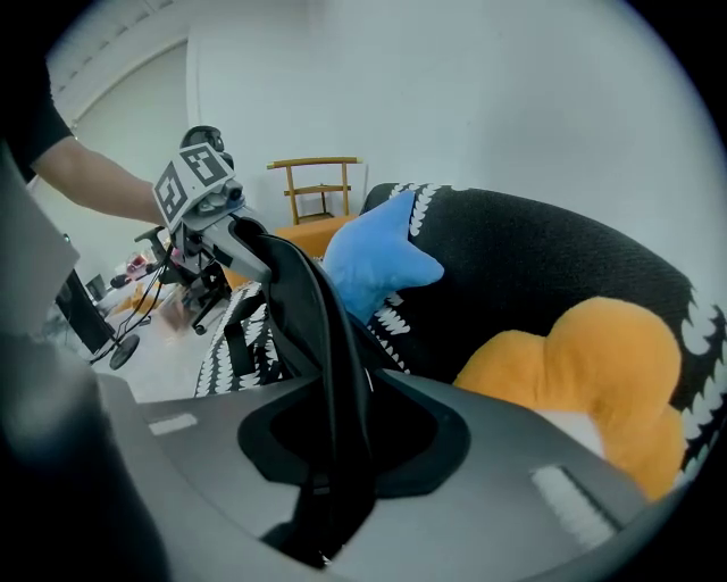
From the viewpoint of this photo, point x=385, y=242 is 29.8 cm away.
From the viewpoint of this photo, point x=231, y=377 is 27.2 cm away.
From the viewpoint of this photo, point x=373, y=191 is 56.4 cm away.
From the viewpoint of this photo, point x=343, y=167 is 62.5 cm away.
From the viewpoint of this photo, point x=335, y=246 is 34.2 cm away.
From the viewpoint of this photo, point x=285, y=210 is 118.9 cm away.
